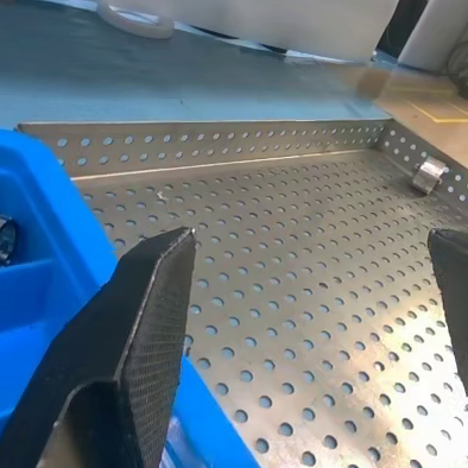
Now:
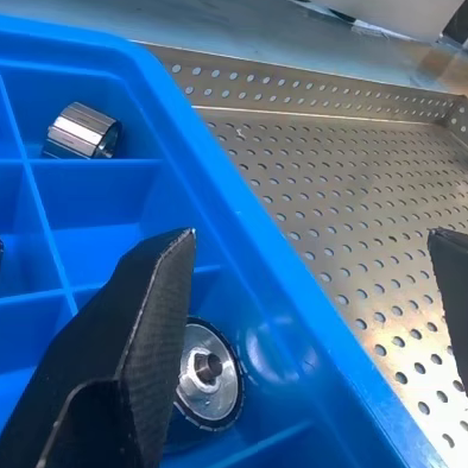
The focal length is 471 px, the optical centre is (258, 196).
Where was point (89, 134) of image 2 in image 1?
out of view
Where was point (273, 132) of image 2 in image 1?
[198, 188]
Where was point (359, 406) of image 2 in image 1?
out of view
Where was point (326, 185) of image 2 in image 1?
[252, 238]
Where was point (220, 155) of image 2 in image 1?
[110, 249]
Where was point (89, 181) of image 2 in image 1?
out of view
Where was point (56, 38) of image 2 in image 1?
out of view
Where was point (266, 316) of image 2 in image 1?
hidden
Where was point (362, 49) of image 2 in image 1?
[294, 80]
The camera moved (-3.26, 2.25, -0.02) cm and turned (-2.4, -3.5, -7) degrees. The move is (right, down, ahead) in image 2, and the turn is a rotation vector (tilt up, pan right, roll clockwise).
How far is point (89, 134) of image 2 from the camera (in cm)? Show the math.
In image 1: out of view, so can't triangulate
Depth by eye ~ 19.5 cm
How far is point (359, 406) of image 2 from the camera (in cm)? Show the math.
In image 1: out of view, so can't triangulate
Depth by eye ~ 12.2 cm
